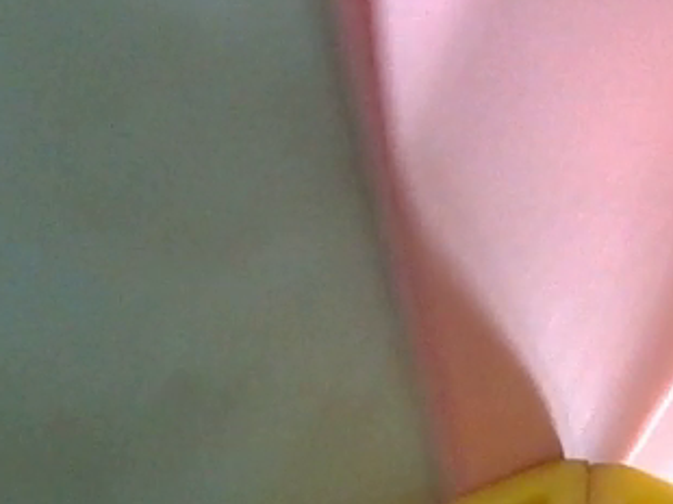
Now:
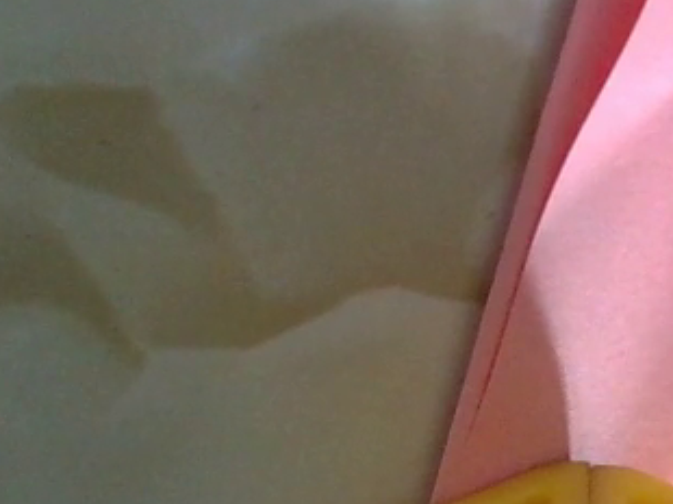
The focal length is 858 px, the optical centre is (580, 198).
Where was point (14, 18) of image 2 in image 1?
out of view
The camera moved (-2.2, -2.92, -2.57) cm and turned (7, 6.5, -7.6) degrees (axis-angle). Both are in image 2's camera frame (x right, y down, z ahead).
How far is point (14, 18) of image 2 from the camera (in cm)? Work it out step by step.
Same point in image 1: out of view, so can't triangulate
Depth by eye ≈ 5.2 cm
